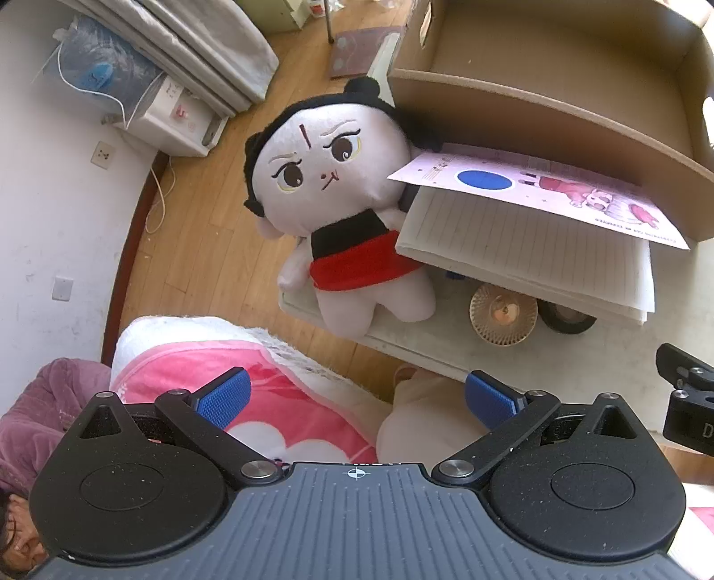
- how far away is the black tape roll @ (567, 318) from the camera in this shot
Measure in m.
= 0.254
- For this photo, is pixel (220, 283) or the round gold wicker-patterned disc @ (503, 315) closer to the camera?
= round gold wicker-patterned disc @ (503, 315)
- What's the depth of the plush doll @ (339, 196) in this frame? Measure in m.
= 0.241
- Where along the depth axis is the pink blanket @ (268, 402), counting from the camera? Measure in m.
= 0.481
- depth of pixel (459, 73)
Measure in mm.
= 314
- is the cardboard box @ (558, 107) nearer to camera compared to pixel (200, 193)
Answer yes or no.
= Yes.
